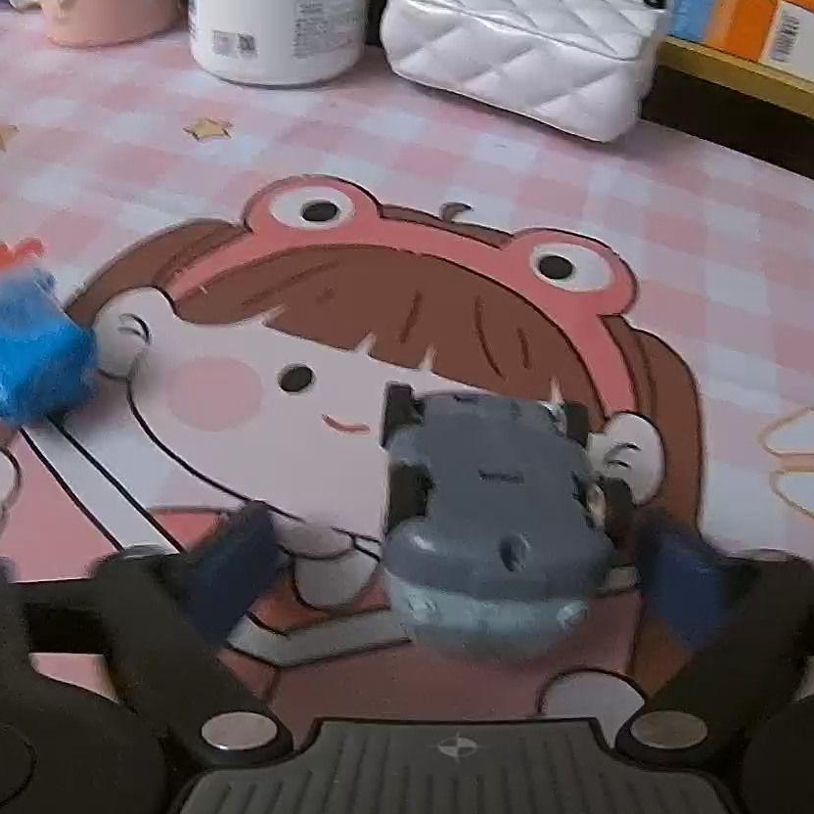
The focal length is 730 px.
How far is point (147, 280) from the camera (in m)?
0.22
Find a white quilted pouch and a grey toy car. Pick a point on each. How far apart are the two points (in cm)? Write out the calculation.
White quilted pouch: at (552, 50), depth ≈ 29.2 cm
Grey toy car: at (497, 549), depth ≈ 10.4 cm
Difference across the image ≈ 16.0 cm
Depth difference = 29.2 - 10.4 = 18.8 cm
Distance = sqrt(difference across the image^2 + depth difference^2) = sqrt(16.0^2 + 18.8^2) = 24.7 cm
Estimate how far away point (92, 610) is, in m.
0.08
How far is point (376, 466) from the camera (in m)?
0.18
